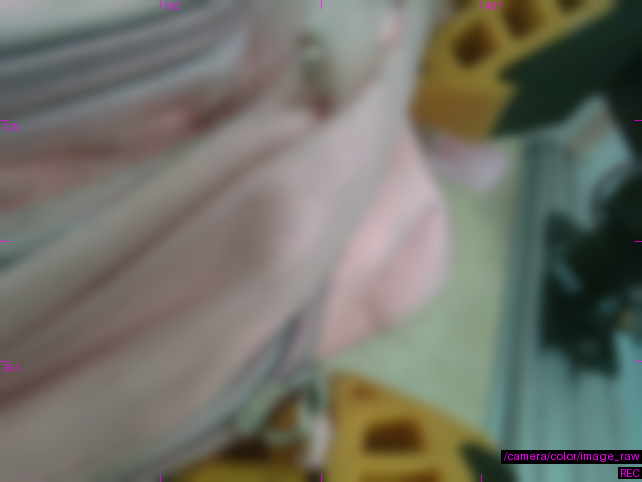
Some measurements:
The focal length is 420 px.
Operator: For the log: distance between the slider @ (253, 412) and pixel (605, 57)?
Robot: Approx. 11.1 centimetres.
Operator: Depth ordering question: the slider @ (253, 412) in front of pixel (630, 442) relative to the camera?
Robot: Yes.
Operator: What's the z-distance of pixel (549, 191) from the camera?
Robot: Approx. 53.7 centimetres.
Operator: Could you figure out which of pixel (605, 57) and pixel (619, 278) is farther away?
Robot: Pixel (619, 278).
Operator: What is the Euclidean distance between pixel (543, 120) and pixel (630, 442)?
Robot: Approx. 31.7 centimetres.
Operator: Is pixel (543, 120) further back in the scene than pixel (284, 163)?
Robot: Yes.
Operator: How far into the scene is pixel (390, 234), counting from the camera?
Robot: Approx. 8.3 centimetres.
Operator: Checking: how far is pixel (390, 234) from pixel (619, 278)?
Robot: Approx. 38.6 centimetres.
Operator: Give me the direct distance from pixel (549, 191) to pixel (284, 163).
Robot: Approx. 56.4 centimetres.
